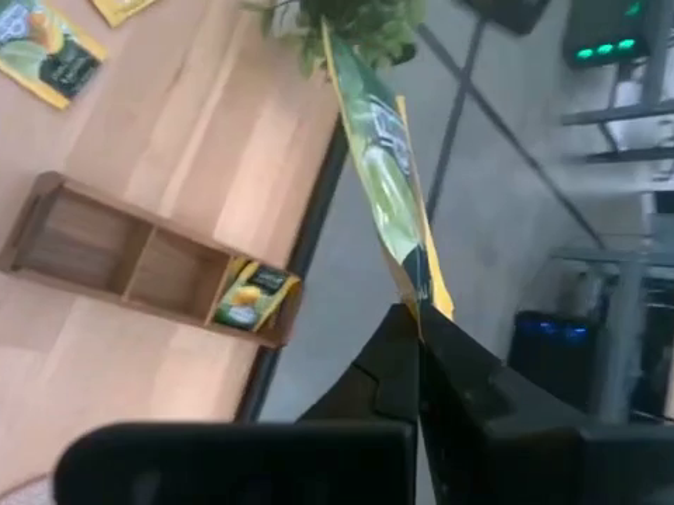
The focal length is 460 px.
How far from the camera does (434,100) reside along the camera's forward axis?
203.8cm

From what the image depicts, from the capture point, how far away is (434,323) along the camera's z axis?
92mm

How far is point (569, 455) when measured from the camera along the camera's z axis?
38 mm

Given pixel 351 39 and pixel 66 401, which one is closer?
pixel 66 401

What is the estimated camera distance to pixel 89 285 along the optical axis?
14.06 inches

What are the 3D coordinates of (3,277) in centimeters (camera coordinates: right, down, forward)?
(-25.3, 1.9, 35.6)

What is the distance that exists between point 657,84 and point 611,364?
5.434 ft

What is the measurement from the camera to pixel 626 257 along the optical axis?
9.571 ft

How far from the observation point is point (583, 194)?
3238 mm

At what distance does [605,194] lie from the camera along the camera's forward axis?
346.5 cm

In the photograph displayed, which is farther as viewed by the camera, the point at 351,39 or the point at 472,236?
the point at 472,236

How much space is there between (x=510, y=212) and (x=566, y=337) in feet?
2.54

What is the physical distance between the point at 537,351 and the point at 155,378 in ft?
8.40

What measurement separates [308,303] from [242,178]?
3.789ft

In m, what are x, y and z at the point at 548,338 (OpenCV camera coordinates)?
(1.216, 0.496, 2.557)

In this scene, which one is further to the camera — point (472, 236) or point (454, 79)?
point (472, 236)

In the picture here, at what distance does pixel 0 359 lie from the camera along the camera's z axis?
0.36 meters

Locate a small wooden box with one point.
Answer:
(142, 267)
